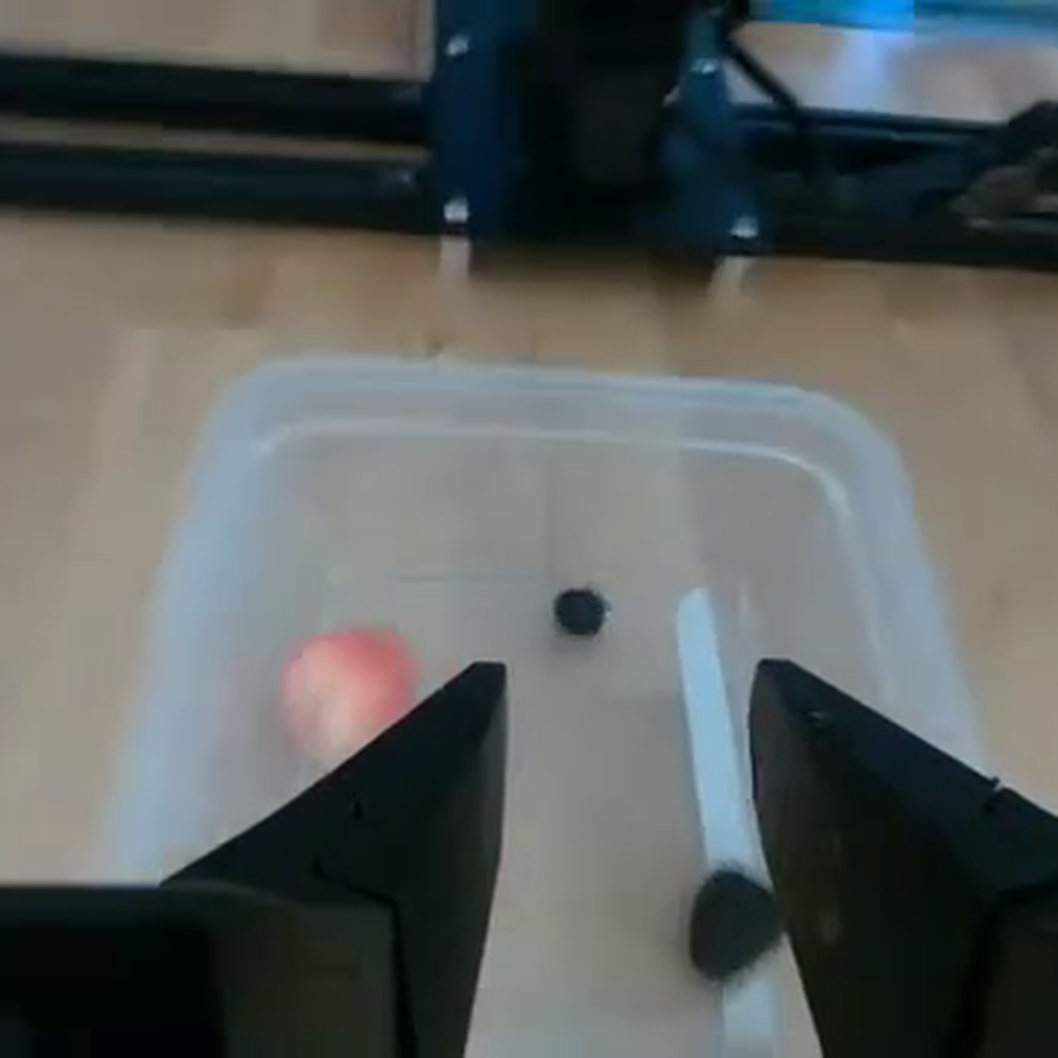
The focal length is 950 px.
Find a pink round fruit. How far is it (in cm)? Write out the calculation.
Position in the image: (351, 677)
Edges: (289, 729), (403, 641)
Size in pixels = sqrt((403 - 289)**2 + (729 - 641)**2) = 144 px
Physical size ~ 3.8 cm
Distance from the camera = focal length * physical size / size in pixels = 950 * 3.8 / 144 = 25.1 cm
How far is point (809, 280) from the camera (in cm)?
37.7
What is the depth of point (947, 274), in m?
0.39
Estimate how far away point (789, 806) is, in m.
0.09
